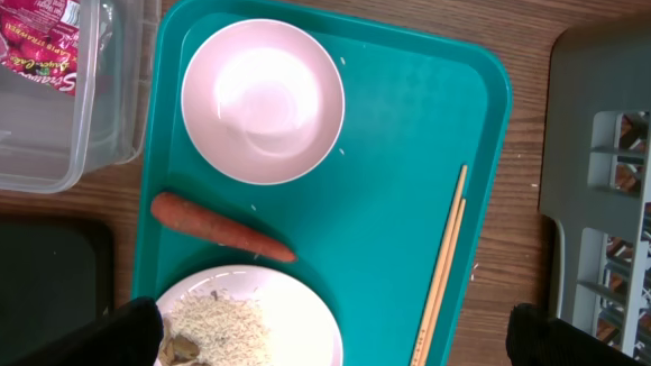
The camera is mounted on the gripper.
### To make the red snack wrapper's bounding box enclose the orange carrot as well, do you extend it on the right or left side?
Right

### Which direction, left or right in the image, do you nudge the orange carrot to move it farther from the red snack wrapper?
Right

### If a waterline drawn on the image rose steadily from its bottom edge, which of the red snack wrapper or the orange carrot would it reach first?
The orange carrot

